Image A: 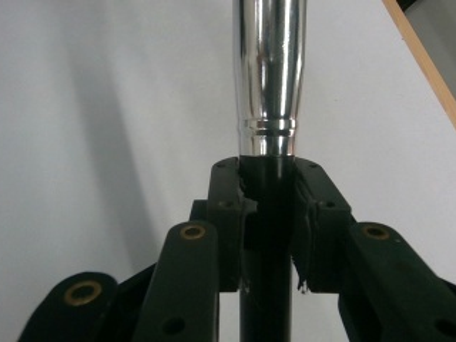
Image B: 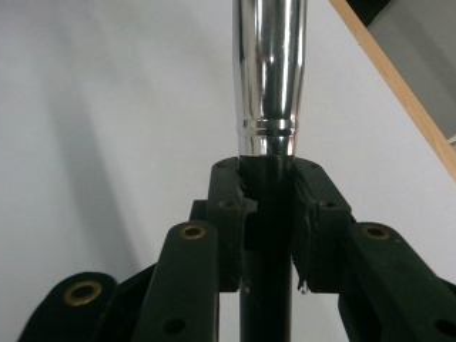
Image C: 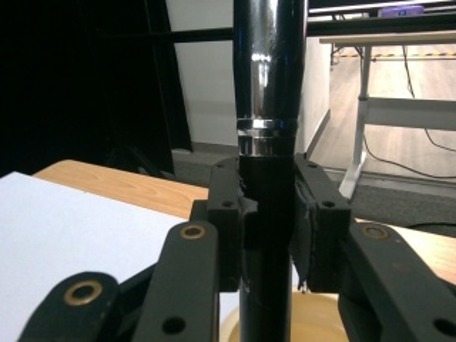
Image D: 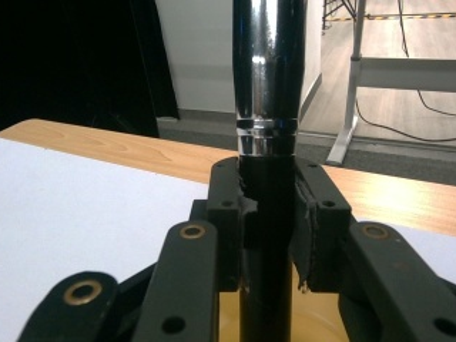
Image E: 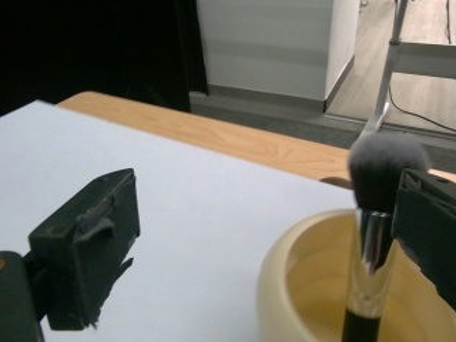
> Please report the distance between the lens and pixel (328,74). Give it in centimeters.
approx. 165.7 cm
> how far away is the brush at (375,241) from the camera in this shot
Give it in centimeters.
approx. 14.0 cm
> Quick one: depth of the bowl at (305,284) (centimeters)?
approx. 20.2 cm
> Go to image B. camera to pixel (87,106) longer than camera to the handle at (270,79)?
yep
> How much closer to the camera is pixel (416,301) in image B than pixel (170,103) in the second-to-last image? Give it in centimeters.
193.3 cm
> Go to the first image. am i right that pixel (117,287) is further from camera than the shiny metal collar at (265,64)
nope
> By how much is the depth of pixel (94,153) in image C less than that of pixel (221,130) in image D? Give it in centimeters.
38.3 cm
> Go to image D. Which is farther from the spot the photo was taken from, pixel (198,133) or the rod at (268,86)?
pixel (198,133)
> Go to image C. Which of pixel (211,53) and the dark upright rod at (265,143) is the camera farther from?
pixel (211,53)
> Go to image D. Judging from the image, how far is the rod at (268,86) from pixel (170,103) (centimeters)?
approx. 197.6 cm
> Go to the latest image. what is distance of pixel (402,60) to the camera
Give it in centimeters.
approx. 142.4 cm
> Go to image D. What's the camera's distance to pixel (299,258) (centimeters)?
approx. 8.8 cm
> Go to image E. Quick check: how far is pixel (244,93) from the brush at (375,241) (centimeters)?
approx. 187.1 cm
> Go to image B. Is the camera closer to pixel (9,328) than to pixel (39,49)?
yep
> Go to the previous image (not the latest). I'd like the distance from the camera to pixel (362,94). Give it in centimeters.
approx. 203.4 cm
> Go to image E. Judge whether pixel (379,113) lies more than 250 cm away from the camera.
nope
